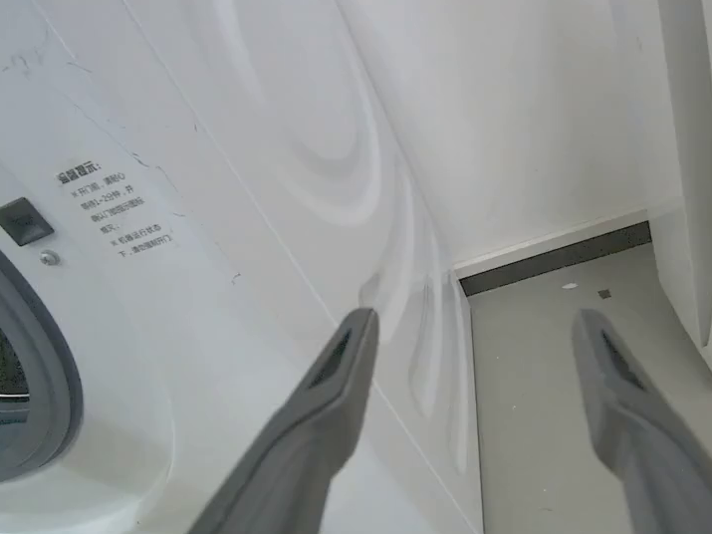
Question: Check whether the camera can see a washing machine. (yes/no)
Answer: Yes.

